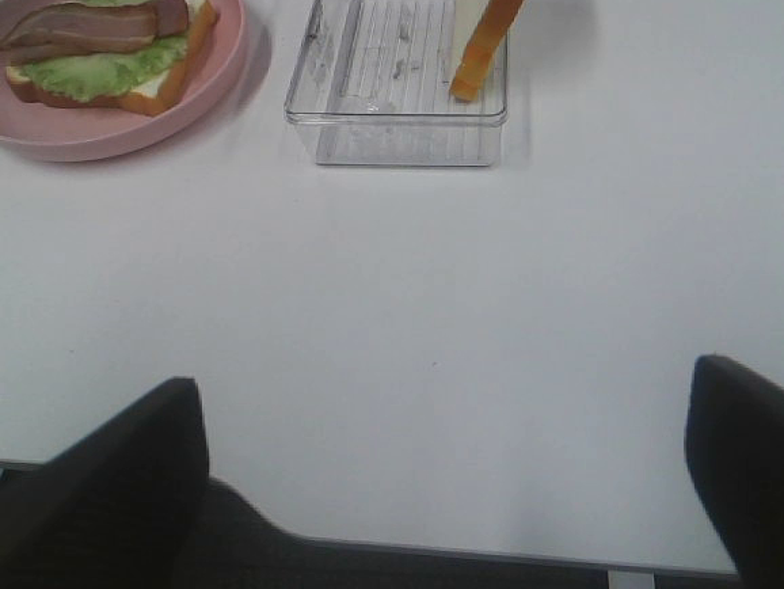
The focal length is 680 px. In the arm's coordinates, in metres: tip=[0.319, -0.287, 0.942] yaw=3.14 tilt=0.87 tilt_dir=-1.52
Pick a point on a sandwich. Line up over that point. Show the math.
Sandwich: pixel (122, 46)
Where the gripper would land: (454, 534)
Gap right in the image: about -0.212 m
Gap up in the image: about 0.303 m
Image right, in the arm's axes = (cos(yaw), sin(yaw)) = (cos(3.14), sin(3.14)) = (-1.000, 0.002)
Image up, in the arm's axes = (-sin(yaw), cos(yaw)) = (-0.002, -1.000)
Move = gap right * image right + gap up * image up = -0.212 * (-1.000, 0.002) + 0.303 * (-0.002, -1.000) = (0.211, -0.303) m
Target = tip + move = (0.319, -0.287) + (0.211, -0.303) = (0.530, -0.590) m
Length of the move = sqrt(0.211^2 + (-0.303)^2) = 0.369 m
Lined up before the move (within 0.02 m)? 0.369 >= 0.02, so no
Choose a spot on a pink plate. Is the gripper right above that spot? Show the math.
Pink plate: pixel (46, 133)
Where the gripper would land: (454, 534)
Gap right in the image: about -0.264 m
Gap up in the image: about 0.253 m
Image right, in the arm's axes = (cos(yaw), sin(yaw)) = (cos(3.14), sin(3.14)) = (-1.000, 0.002)
Image up, in the arm's axes = (-sin(yaw), cos(yaw)) = (-0.002, -1.000)
Move = gap right * image right + gap up * image up = -0.264 * (-1.000, 0.002) + 0.253 * (-0.002, -1.000) = (0.263, -0.254) m
Target = tip + move = (0.319, -0.287) + (0.263, -0.254) = (0.582, -0.541) m
Length of the move = sqrt(0.263^2 + (-0.254)^2) = 0.366 m
Lined up (within 0.02 m)? 0.366 >= 0.02, so no
